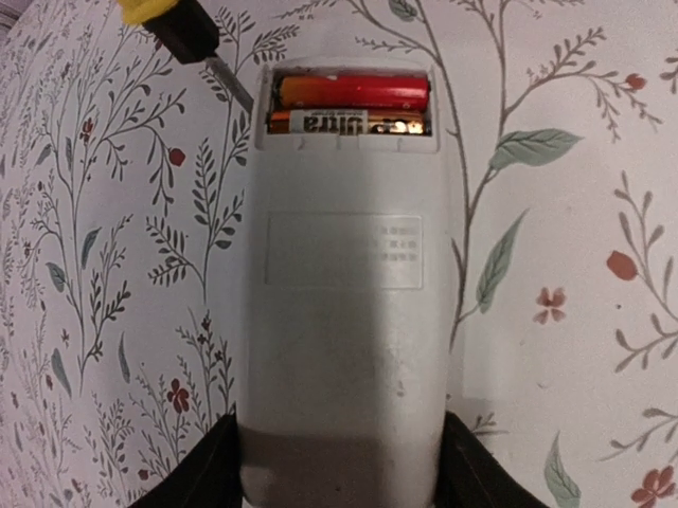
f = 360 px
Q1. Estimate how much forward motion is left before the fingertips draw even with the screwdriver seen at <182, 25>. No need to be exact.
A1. The screwdriver seen at <182, 25> is 2 cm ahead.

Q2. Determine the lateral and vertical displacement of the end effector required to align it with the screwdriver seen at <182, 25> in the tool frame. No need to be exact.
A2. The gripper should go 4 cm left and 10 cm up.

